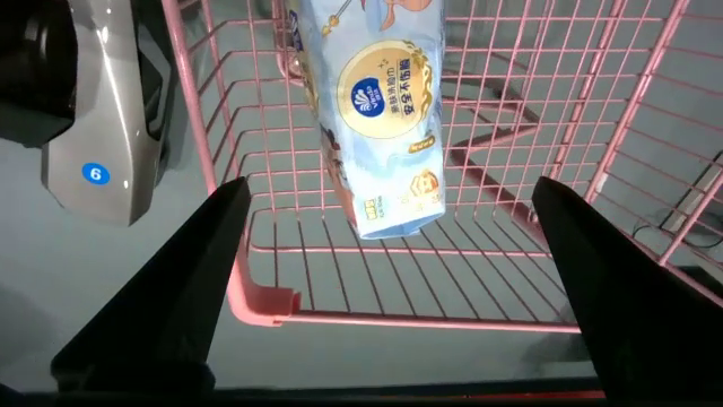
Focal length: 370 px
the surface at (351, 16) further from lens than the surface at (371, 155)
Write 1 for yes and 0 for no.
0

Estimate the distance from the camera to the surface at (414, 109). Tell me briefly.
About 21.8 cm.

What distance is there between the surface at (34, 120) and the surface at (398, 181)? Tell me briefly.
Best guess: 78.3 cm.

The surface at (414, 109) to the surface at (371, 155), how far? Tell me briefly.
Looks like 3.8 cm.

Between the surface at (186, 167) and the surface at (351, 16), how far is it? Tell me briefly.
Roughly 85.1 cm in a straight line.

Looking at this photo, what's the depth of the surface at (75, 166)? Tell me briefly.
Looks like 75.1 cm.

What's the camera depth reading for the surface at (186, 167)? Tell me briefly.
About 92.6 cm.

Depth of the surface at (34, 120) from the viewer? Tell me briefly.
That's 69.4 cm.

